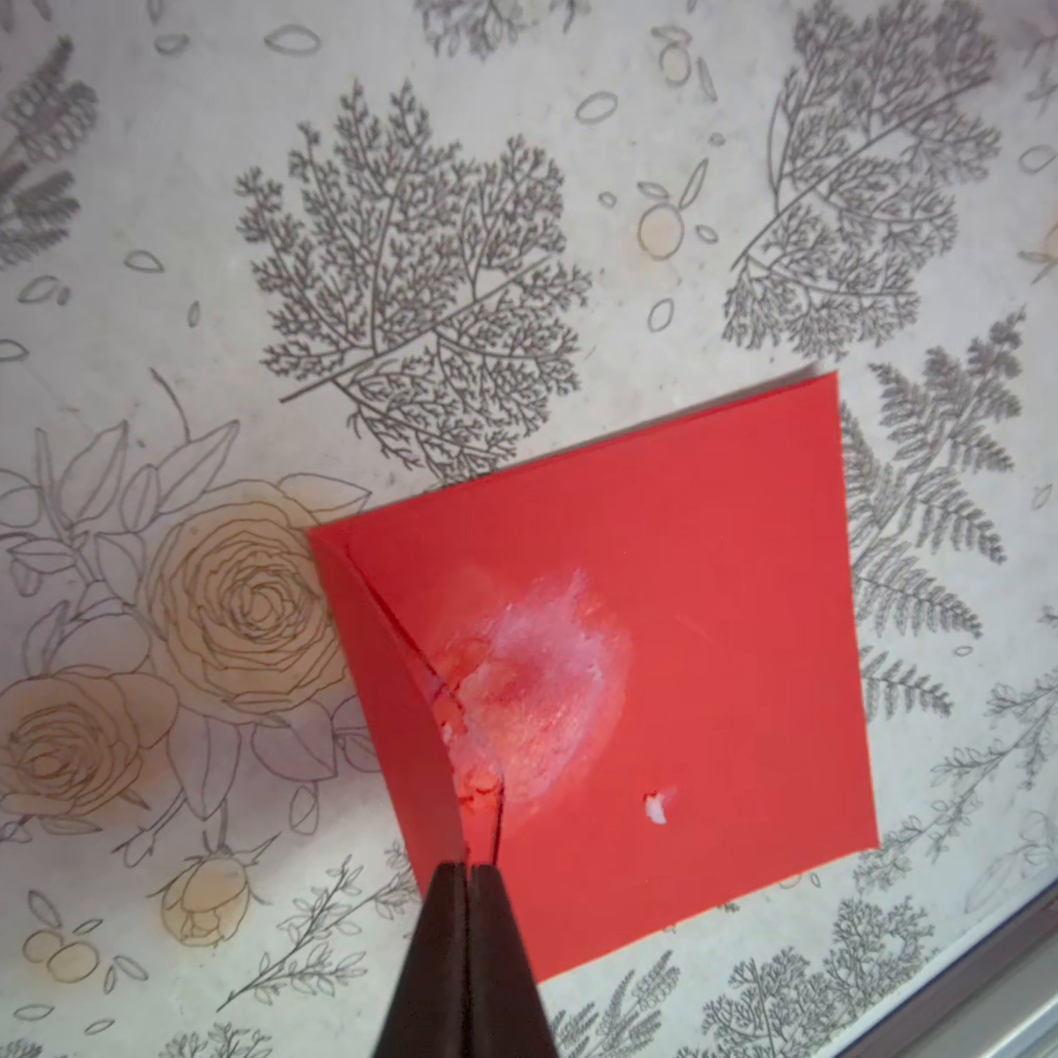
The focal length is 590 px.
### Does the red paper envelope at column 594, row 614 measure wider than 300 millimetres across?
nope

### How far away does the red paper envelope at column 594, row 614 sit from the point where this was shot (millimeters)?
approx. 121 millimetres

